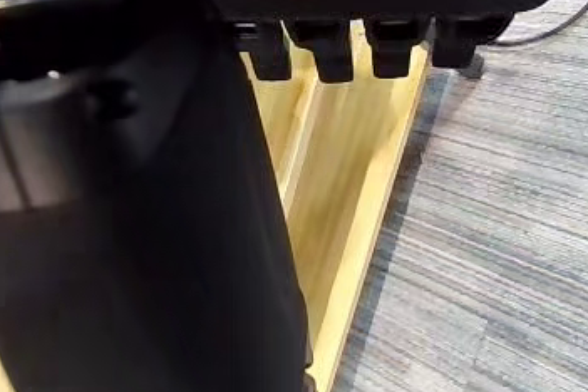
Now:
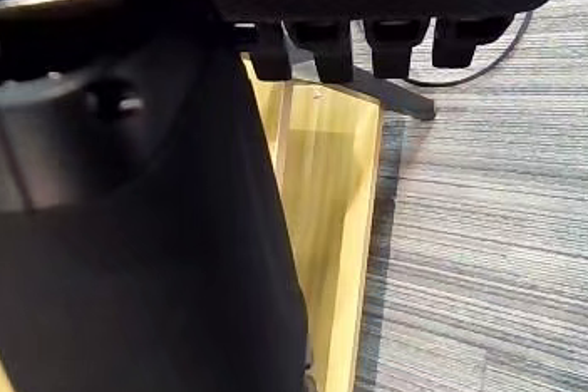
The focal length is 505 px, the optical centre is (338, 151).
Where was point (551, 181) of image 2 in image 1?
out of view
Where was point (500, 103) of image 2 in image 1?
[554, 72]
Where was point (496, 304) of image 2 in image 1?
[507, 277]
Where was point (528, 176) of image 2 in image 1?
[568, 154]
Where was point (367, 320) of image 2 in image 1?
[372, 272]
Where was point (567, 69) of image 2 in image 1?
out of view
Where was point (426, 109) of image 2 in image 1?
[474, 67]
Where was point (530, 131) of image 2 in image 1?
[580, 107]
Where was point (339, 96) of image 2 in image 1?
hidden
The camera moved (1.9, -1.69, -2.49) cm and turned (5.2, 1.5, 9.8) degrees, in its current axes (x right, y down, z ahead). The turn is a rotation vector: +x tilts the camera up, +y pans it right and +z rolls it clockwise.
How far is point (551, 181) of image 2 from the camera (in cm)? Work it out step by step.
In image 1: out of view, so can't triangulate
Depth ≈ 57.7 cm
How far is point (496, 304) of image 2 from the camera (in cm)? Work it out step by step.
In image 1: (507, 277)
Lens distortion: small
With the camera's turn undone = (507, 277) rotated by (-5.2, -1.5, -9.8) degrees = (520, 295)
Disparity in x = 520 - 496 = 24 px
Pixels from centre = 520 - 338 = 182 px
Depth = (focal length * move right - pixels from centre * move ahead) / disparity = (505 * 1.9 - 182 * (-2.49)) / 24 = (959.5 - (-453.18)) / 24 = 1412.68 / 24 = 58.9 cm
